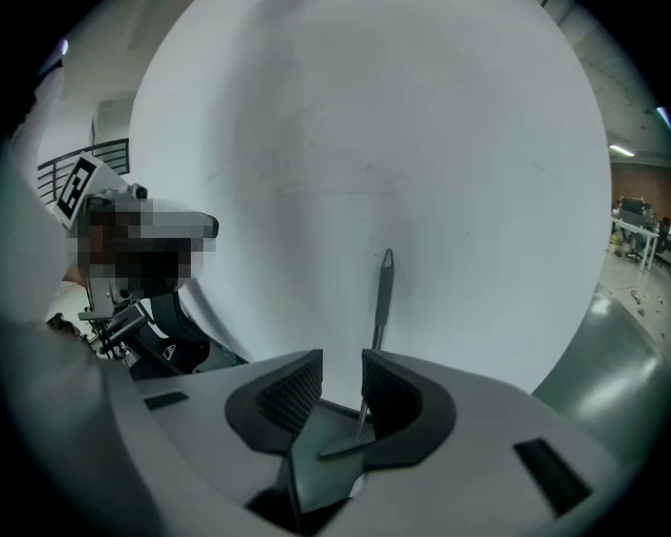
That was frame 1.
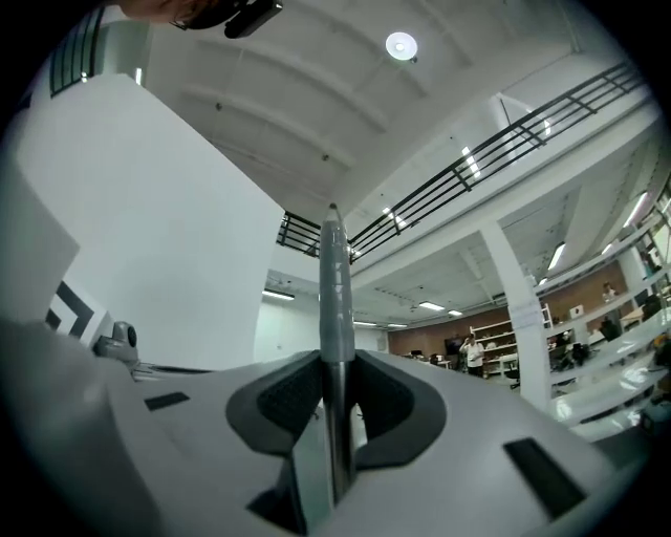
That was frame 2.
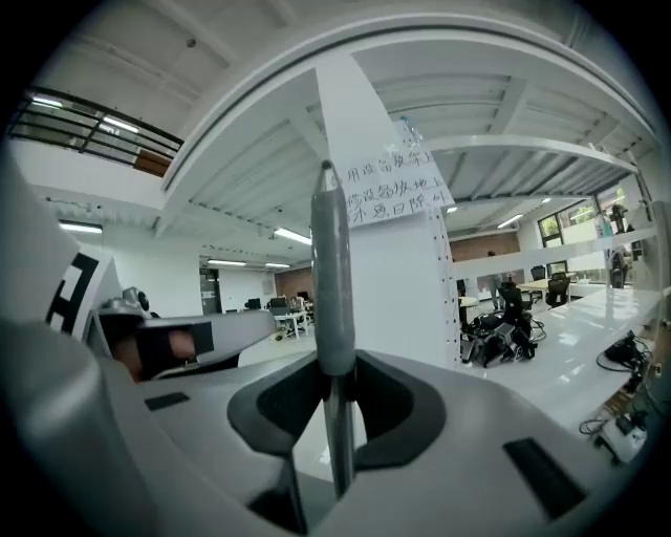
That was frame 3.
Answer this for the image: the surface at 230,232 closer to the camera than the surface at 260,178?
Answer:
no
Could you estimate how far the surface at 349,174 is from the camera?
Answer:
390 mm.
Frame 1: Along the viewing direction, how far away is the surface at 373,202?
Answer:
About 203 mm from the camera.
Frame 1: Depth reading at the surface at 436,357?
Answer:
I'd estimate 262 mm.
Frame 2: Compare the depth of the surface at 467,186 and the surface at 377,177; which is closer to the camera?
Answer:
Going with the surface at 467,186.
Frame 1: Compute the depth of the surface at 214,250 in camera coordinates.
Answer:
I'd say 444 mm.
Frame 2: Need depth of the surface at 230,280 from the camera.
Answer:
That's 568 mm.
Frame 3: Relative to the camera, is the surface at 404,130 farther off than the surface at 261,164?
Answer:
no
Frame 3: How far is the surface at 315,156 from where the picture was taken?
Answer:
About 1513 mm from the camera.
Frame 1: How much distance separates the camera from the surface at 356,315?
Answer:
It's 301 mm away.
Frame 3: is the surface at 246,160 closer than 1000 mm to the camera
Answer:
no
